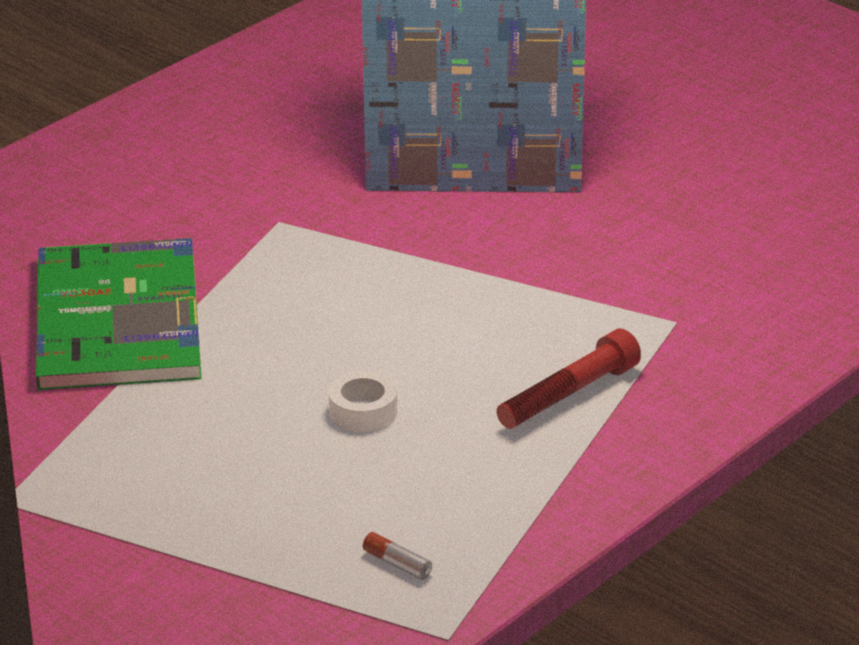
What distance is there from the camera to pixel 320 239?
2.198 m

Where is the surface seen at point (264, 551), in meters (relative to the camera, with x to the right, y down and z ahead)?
(-0.111, 0.154, 1.872)

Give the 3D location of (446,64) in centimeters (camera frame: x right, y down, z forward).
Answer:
(1.4, -20.4, 219.3)

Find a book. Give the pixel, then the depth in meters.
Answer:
(116, 314), 2.088 meters

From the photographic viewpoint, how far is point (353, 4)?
2535 mm

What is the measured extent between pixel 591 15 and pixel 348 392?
636 mm

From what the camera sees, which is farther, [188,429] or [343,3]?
[343,3]

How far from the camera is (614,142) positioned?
232.3cm

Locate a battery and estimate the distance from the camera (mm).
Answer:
(397, 555), 1847 mm

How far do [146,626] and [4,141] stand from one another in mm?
1838

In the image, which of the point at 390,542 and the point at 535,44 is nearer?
the point at 390,542

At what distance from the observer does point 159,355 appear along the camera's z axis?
80.42 inches

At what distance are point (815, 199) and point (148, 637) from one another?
73.1 centimetres

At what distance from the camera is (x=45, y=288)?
2.118m

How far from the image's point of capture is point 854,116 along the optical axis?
2.356 meters

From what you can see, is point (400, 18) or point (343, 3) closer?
point (400, 18)

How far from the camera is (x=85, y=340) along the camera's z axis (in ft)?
6.755

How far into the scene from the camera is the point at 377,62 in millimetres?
2194

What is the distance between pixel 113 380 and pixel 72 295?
0.351ft
